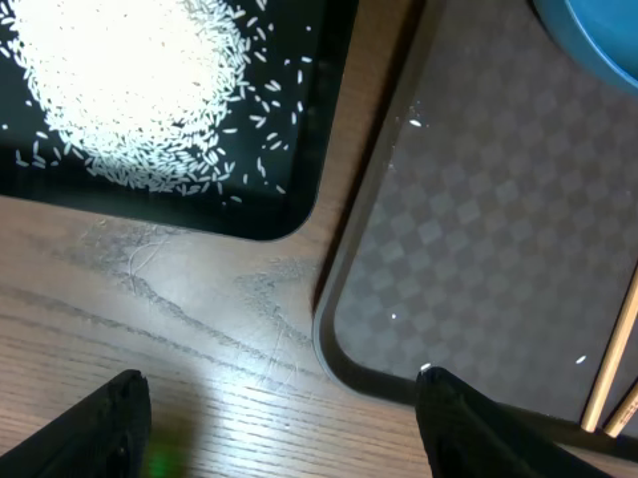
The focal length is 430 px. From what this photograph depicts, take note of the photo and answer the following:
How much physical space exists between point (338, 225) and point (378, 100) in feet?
0.237

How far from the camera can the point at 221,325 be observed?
25.6 cm

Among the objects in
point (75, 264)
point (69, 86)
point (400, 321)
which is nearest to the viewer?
point (69, 86)

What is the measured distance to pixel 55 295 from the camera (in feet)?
0.772

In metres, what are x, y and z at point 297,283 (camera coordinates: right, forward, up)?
(-0.014, 0.257, -0.026)

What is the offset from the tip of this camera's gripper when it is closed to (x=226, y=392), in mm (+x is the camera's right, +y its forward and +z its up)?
(-49, 172, -63)

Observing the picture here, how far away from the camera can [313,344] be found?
0.847ft

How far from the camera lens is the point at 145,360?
253 mm

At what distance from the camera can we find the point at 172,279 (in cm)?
24.4

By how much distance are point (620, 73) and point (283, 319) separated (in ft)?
0.680

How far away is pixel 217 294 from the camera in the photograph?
9.88 inches

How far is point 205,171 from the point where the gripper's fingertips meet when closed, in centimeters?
16.1

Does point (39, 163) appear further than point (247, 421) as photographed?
No

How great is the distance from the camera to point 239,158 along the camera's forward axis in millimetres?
232

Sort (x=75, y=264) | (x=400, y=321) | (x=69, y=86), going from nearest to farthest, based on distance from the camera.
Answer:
(x=69, y=86) < (x=75, y=264) < (x=400, y=321)

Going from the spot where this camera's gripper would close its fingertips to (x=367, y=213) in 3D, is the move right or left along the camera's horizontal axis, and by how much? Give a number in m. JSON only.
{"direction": "right", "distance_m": 0.037}

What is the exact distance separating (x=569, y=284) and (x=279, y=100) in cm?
21.1

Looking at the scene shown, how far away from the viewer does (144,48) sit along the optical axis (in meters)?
0.211

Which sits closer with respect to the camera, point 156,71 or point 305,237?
point 156,71

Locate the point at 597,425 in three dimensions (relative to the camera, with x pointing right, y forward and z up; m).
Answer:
(0.188, 0.308, -0.127)

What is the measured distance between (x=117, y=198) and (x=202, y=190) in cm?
4.6

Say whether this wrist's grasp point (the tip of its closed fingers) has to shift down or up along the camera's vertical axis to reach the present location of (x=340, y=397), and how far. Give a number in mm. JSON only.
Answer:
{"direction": "down", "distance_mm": 68}

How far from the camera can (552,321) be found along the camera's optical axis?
0.939 feet

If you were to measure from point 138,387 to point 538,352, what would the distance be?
0.889 feet

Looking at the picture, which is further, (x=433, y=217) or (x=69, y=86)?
(x=433, y=217)

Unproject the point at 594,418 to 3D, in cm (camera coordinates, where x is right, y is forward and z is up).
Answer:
(18.5, 30.7, -12.2)

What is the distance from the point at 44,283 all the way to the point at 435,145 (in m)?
0.235
